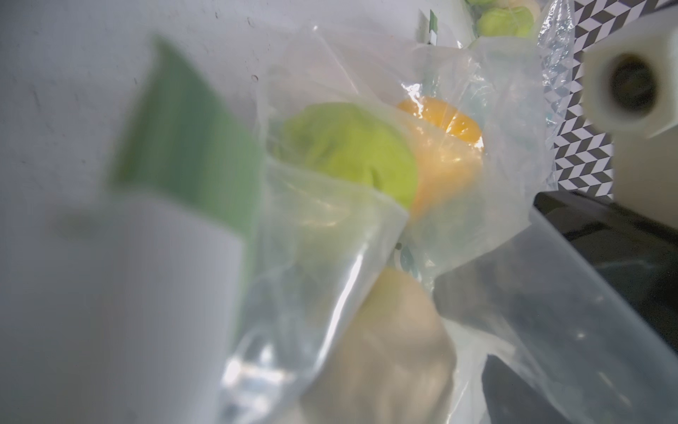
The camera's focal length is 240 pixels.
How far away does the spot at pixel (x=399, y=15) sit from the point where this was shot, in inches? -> 9.3 inches from the camera.
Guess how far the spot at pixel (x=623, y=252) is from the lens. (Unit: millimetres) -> 96 millimetres from the camera.
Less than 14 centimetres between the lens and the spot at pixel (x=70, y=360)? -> yes
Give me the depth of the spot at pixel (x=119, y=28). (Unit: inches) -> Looks like 3.6 inches.
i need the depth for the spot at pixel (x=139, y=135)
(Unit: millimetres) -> It's roughly 90 millimetres from the lens.
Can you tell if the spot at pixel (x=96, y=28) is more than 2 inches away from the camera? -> yes
